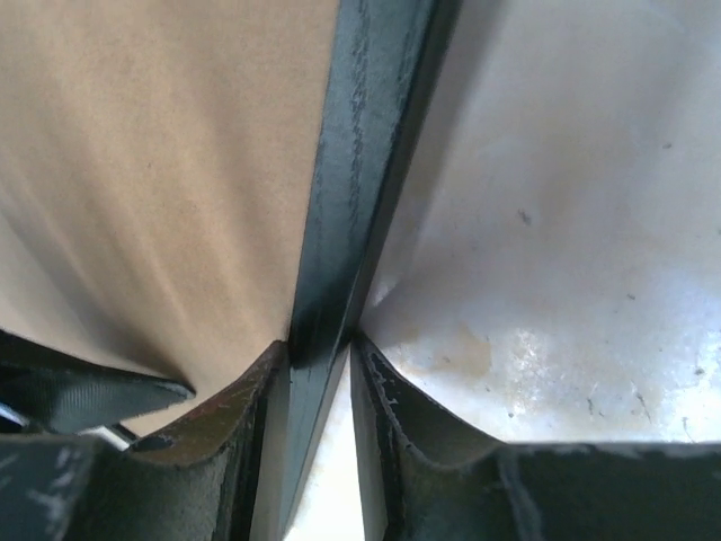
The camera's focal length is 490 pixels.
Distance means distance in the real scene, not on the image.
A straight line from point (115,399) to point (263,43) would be 17.7cm long.
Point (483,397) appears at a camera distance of 13.7cm.
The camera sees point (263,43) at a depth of 9.8cm.
